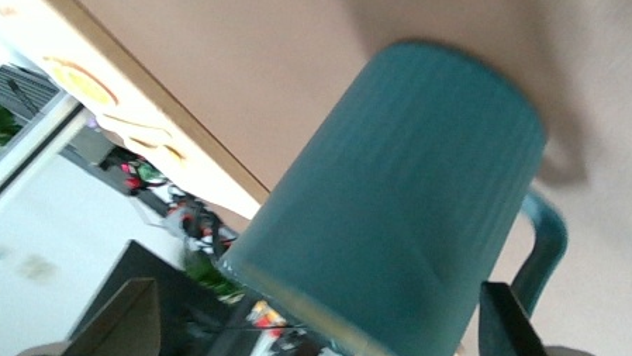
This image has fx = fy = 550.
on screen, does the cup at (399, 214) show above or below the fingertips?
Above.

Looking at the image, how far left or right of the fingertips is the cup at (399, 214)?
2.4 centimetres right.

